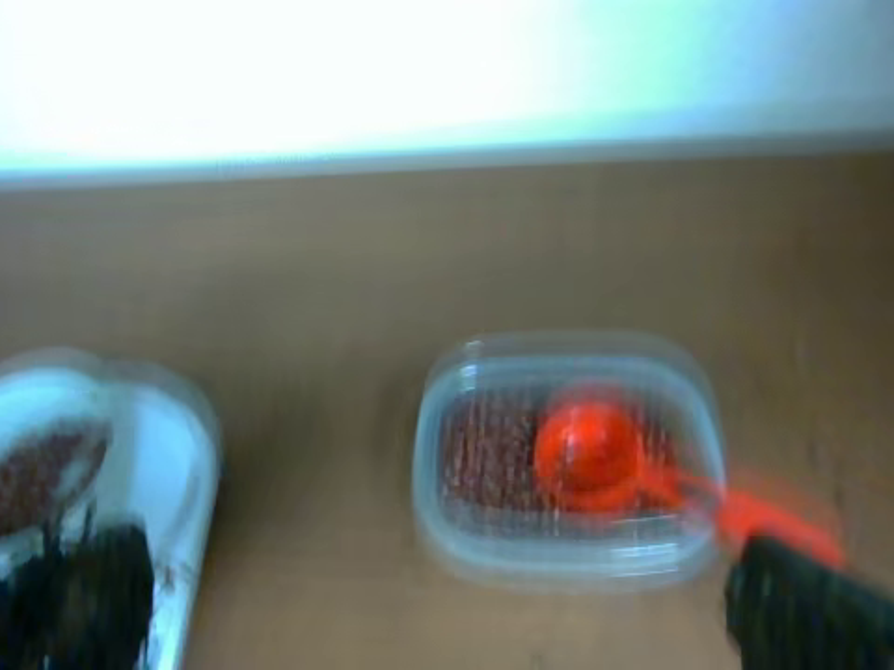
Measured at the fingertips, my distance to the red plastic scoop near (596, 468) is 10.0 inches.
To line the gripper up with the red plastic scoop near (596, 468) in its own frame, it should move 3.1 inches to the right and 5.3 inches down.
